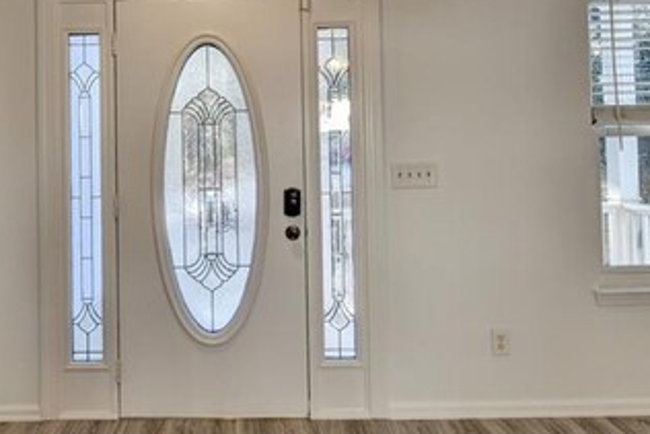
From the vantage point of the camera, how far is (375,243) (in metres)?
3.18

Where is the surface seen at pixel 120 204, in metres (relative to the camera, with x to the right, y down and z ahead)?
(-0.98, -0.06, 3.04)

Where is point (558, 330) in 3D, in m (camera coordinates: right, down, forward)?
(1.07, 0.51, 3.35)

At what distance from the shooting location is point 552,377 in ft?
11.0

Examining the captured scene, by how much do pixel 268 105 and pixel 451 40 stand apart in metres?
0.93

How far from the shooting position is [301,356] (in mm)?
3202

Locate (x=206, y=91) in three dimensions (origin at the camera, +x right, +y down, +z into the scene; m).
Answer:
(-0.57, -0.60, 3.04)

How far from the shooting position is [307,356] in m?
3.21

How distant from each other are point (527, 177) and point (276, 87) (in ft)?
4.15

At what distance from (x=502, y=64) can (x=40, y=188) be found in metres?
2.30

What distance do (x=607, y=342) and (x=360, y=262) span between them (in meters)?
1.21

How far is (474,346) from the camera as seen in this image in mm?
3312

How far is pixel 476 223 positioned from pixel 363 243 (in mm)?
548

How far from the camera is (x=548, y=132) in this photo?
128 inches

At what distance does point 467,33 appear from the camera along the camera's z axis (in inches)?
124

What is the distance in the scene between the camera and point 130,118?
300 cm

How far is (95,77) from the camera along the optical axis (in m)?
2.98

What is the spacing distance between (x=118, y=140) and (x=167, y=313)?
0.86 m
